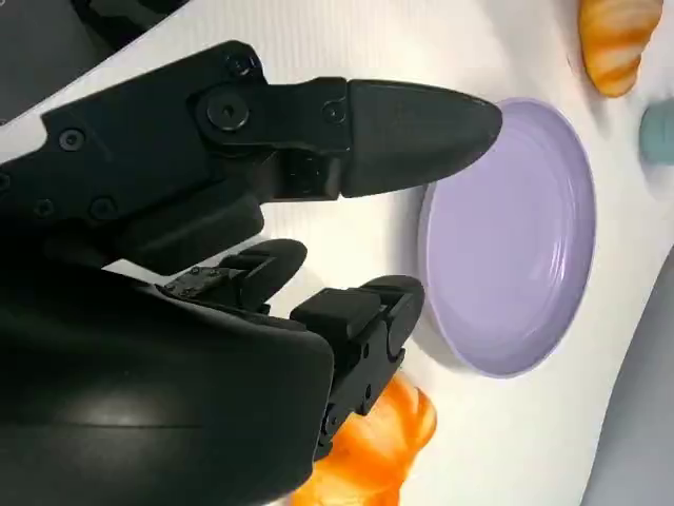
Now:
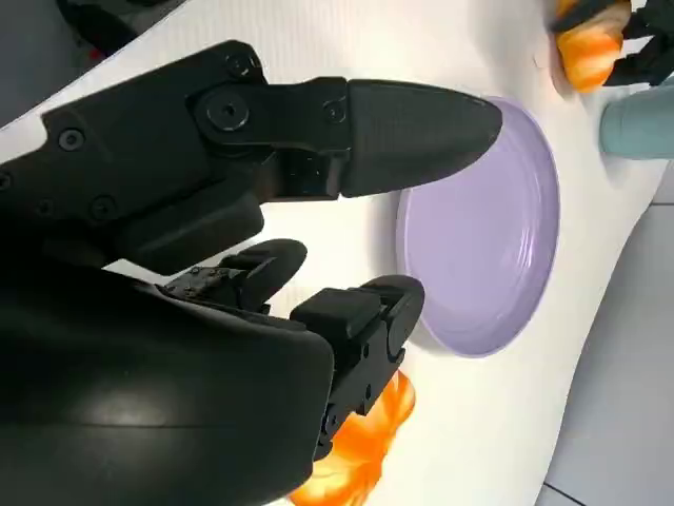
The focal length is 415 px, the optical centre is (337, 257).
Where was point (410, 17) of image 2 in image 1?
[433, 15]
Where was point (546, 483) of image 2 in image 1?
out of view
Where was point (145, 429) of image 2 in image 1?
on the gripper
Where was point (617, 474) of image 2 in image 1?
out of view
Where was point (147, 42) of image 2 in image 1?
[153, 40]
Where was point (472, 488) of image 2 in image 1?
out of view
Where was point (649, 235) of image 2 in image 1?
out of view
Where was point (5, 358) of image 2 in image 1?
on the gripper
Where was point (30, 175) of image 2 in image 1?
on the gripper
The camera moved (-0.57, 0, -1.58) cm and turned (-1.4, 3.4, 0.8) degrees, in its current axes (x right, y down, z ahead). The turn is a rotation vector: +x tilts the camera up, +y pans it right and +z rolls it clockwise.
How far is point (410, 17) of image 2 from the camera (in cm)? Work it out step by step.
In image 1: (433, 15)
Lens distortion: small
Without the rotation = (433, 15) rotated by (1.4, -3.4, -0.8) degrees = (405, 3)
Parallax in y = 3 - 17 = -14 px
Pixels from centre = 3 - 257 = -254 px
Depth = (focal length * move down - pixels from centre * move ahead) / parallax = (415 * 0 - (-254) * (-1.58)) / (-14) = (0 - 401.32) / (-14) = -401.32 / (-14) = 28.7 cm
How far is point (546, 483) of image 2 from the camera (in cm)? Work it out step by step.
In image 1: out of view, so can't triangulate
Depth ≈ 54.8 cm
